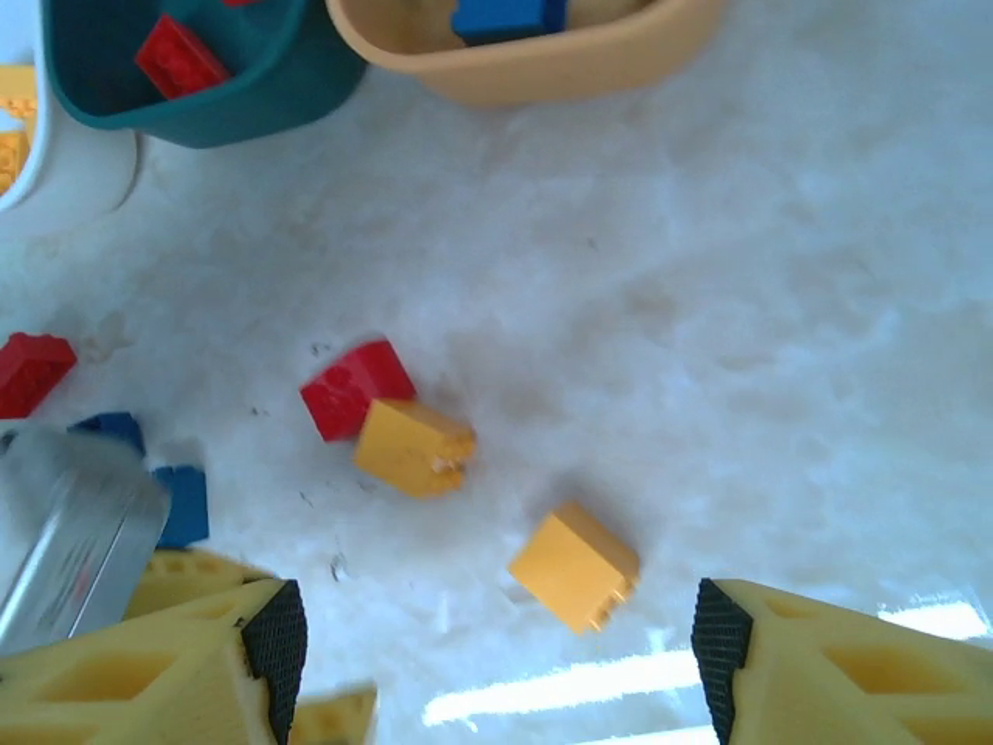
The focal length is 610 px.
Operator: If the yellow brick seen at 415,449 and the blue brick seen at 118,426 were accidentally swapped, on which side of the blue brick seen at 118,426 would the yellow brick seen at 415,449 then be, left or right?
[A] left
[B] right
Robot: A
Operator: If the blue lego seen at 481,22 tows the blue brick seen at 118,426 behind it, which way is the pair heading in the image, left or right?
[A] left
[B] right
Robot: B
